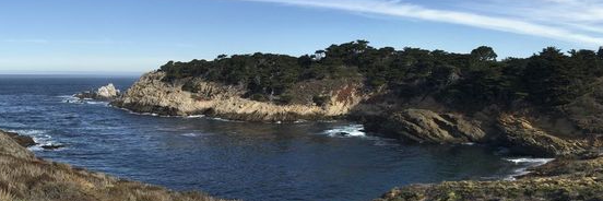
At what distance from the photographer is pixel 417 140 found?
6753 centimetres

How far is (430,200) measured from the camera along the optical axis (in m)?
32.8

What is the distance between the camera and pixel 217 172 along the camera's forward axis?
4680cm

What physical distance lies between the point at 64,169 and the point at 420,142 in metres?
52.0

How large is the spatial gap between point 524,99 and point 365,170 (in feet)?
108

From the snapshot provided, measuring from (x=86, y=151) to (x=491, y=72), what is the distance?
181 feet

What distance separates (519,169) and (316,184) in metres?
19.3

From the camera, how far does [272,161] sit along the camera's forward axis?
2066 inches

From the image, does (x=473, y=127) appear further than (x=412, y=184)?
Yes

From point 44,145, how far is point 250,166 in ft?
78.6

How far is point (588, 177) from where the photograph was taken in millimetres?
37789

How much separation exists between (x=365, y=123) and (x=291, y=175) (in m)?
34.7

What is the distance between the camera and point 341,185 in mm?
42782

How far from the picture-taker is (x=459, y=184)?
37.4m

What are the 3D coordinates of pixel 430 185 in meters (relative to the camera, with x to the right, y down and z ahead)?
(8.91, 5.87, 38.28)

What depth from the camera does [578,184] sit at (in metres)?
34.5

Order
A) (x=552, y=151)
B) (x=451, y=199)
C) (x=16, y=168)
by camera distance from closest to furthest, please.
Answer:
(x=16, y=168), (x=451, y=199), (x=552, y=151)

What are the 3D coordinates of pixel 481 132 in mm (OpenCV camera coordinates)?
(21718, 3948, 67797)

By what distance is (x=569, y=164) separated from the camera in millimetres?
45976

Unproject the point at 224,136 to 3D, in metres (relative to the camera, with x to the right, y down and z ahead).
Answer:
(-10.09, 4.64, 70.53)

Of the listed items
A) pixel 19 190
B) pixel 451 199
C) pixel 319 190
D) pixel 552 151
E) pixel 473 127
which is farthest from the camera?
pixel 473 127

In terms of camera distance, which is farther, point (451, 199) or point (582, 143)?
point (582, 143)

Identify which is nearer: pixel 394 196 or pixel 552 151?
pixel 394 196
